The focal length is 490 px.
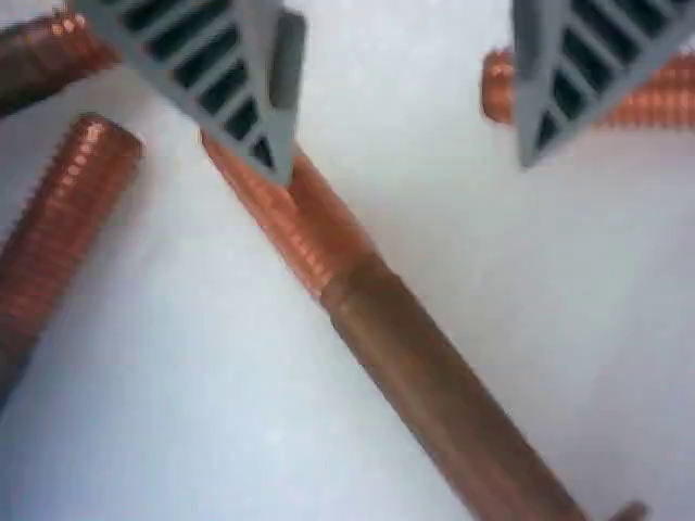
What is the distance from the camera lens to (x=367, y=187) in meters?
0.146

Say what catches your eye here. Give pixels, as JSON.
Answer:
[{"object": "sleeved bolt", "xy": [289, 221]}, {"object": "smooth sleeve", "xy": [434, 390]}]

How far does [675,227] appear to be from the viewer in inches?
5.95

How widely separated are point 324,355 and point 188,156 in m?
0.071

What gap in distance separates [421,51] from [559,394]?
0.114 meters

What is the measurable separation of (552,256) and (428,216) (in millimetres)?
40

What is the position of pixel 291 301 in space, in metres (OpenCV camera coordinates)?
(-0.017, 0.012, 0.148)

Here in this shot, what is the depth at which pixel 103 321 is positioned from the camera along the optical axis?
0.145 meters

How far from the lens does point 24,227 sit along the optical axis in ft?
0.403

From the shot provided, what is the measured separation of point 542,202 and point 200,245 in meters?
0.103

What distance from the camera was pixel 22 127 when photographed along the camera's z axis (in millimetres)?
137

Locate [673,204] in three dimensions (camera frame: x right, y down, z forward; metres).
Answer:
(0.100, -0.017, 0.150)

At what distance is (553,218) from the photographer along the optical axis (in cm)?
15.0

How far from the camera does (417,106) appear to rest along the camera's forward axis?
0.144 m

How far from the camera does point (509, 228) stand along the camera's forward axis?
14.9cm
